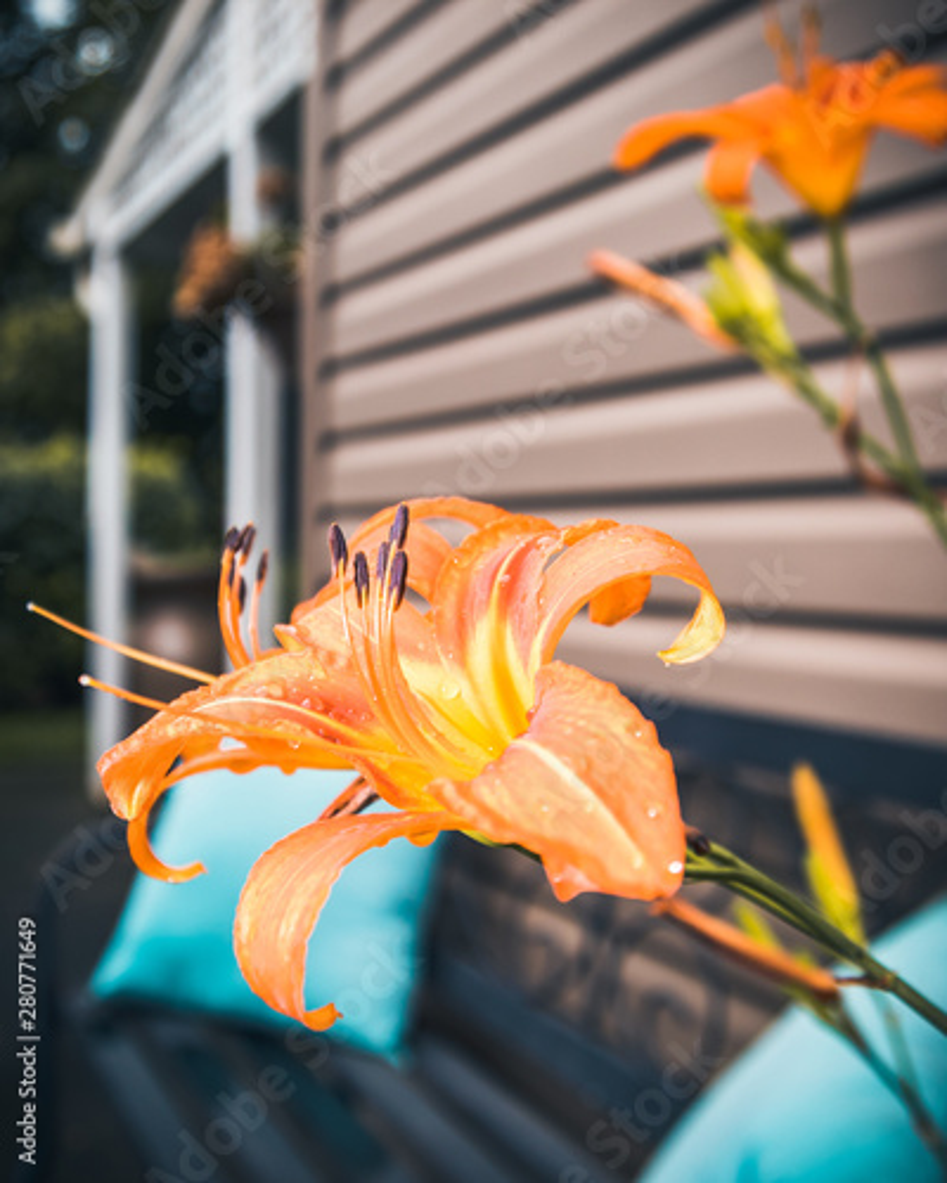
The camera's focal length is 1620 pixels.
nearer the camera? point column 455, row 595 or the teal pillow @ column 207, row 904 point column 455, row 595
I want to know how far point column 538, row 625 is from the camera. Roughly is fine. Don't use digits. eighty-six centimetres
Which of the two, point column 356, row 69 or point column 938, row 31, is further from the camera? point column 356, row 69
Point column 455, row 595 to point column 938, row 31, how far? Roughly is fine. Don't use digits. one hundred thirty-six centimetres
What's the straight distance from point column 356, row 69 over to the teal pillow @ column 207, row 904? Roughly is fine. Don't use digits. one hundred ninety-seven centimetres
